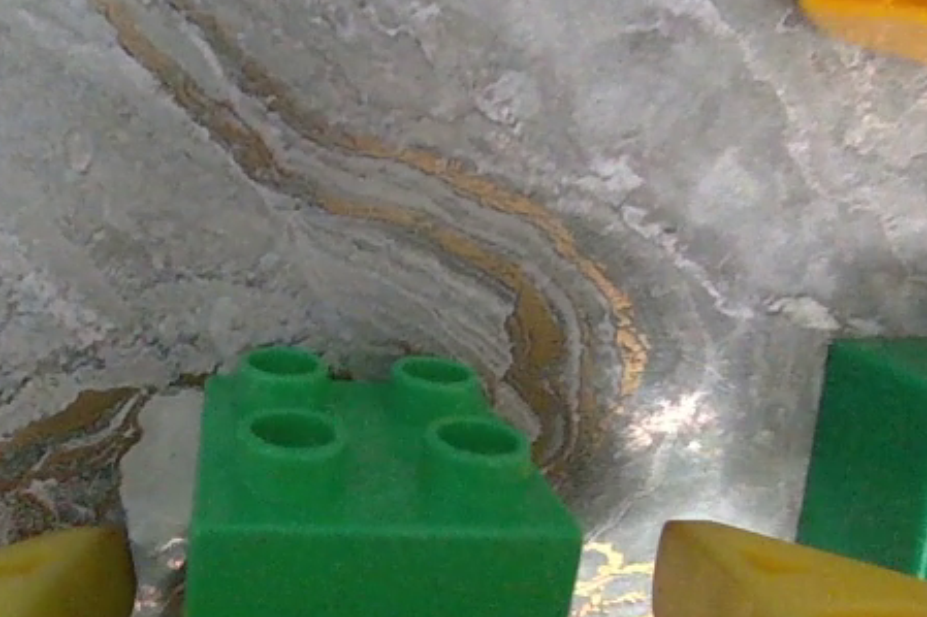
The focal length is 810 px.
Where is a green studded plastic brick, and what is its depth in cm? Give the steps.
Position in the image: (380, 562)
Endpoints: (190, 551), (573, 573)
Span in the image = sqrt((573 - 190)^2 + (573 - 551)^2) = 384 px
True span: about 3.1 cm
Depth = focal length * true span / span in the image = 810 * 3.1 / 384 = 6.5 cm
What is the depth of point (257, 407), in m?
0.08
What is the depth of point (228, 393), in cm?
8.5
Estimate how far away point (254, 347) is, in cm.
9.0
